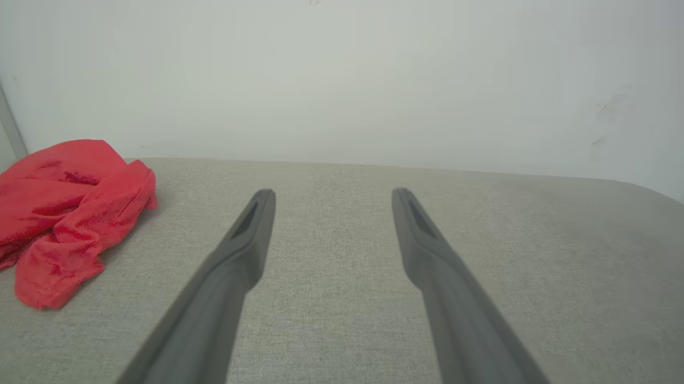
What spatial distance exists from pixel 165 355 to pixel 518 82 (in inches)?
30.46

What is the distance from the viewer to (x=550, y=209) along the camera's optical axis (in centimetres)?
40.8

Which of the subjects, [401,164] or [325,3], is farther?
[401,164]

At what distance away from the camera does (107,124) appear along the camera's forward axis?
623 mm

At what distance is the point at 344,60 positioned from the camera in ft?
1.936

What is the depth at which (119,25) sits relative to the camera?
52.9 cm

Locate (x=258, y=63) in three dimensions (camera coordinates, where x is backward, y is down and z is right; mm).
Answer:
(-583, -259, -169)

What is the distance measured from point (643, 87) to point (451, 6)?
0.542m

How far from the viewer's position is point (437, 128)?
67.9 centimetres

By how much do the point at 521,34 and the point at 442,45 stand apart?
170 millimetres

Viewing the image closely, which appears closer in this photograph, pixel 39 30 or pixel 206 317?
pixel 206 317

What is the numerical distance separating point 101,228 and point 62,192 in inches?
2.23

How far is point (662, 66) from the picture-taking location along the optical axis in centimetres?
64.2

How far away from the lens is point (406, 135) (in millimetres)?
681

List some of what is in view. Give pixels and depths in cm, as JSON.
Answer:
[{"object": "wall", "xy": [346, 60], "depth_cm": 59.0}]

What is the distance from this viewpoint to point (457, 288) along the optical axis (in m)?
0.067

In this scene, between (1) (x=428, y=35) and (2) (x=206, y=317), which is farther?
(1) (x=428, y=35)

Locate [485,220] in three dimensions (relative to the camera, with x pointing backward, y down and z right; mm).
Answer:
(-367, 36, 177)
